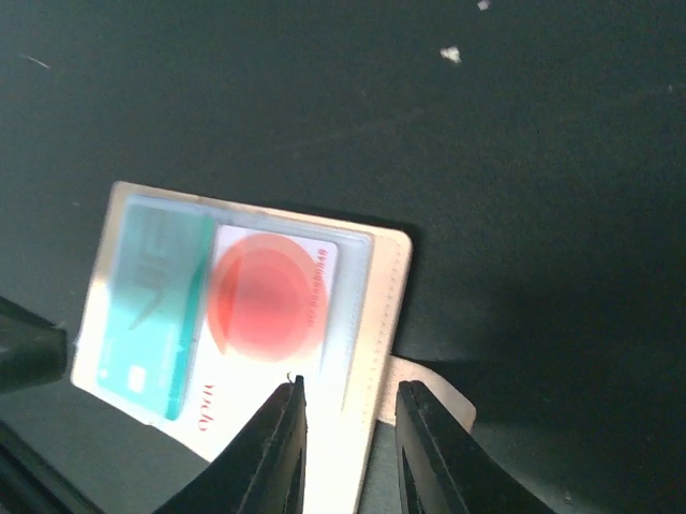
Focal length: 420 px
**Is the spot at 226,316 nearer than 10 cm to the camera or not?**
Nope

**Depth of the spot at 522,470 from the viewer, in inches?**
5 in

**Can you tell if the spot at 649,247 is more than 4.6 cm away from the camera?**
Yep

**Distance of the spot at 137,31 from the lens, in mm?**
220 mm

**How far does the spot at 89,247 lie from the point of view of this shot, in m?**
0.22 m

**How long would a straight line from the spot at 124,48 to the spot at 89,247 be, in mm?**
109 mm

